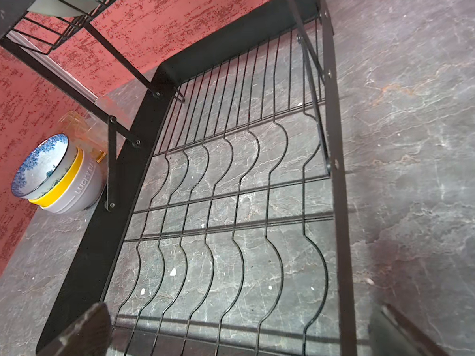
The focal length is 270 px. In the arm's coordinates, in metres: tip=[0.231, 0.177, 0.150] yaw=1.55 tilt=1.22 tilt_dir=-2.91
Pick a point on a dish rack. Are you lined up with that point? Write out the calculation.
Dish rack: at (216, 240)
Spot straight below the gripper: (346, 354)
Error right in the picture ~ -0.112 m
Error up in the picture ~ 0.104 m
Picture right, in the arm's axes = (cos(yaw), sin(yaw)) = (cos(1.55), sin(1.55)) = (0.021, 1.000)
Picture up, in the arm's axes = (-sin(yaw), cos(yaw)) = (-1.000, 0.021)
Move = error right * picture right + error up * picture up = -0.112 * (0.021, 1.000) + 0.104 * (-1.000, 0.021) = (-0.106, -0.110) m
New position = tip + move = (0.231, 0.177) + (-0.106, -0.110) = (0.125, 0.067) m
Length of the move = sqrt((-0.106)**2 + (-0.110)**2) = 0.153 m
Lined up (within 0.02 m)? 0.153 >= 0.02, so no
